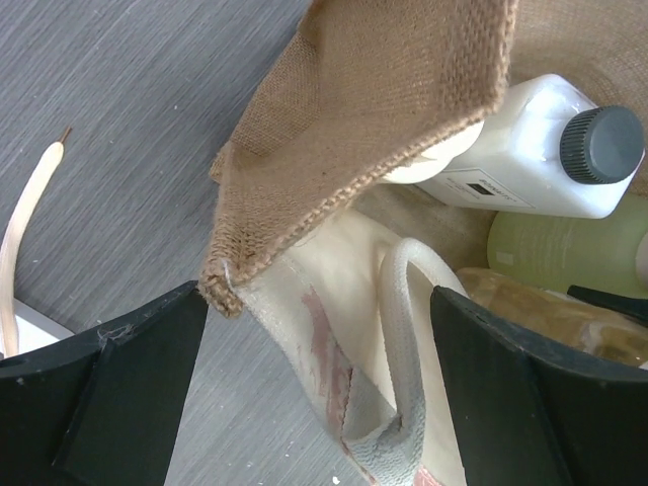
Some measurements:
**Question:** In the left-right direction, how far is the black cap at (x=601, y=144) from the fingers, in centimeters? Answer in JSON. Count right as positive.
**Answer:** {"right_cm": 12.6}

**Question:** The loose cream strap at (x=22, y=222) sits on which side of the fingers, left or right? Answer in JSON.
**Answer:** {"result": "left"}

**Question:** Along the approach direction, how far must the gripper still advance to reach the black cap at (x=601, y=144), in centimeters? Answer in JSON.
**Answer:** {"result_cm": 6.4}

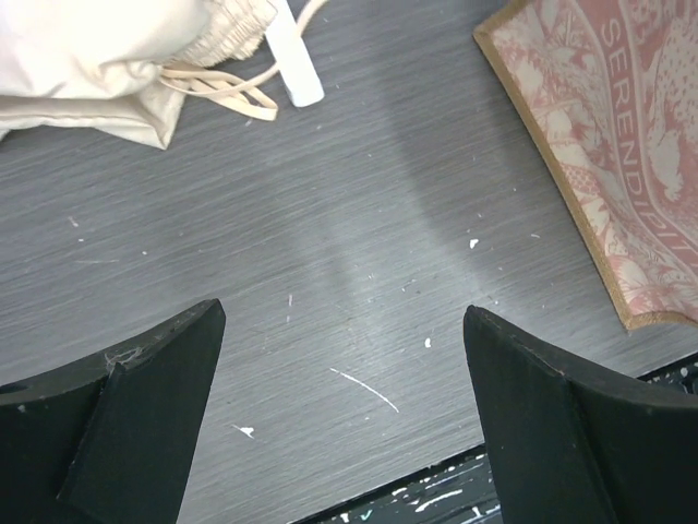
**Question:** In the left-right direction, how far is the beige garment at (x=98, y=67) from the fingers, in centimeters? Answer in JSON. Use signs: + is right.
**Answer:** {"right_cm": -17.3}

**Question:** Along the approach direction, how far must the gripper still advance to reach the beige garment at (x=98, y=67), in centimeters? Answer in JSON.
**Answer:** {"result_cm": 21.1}

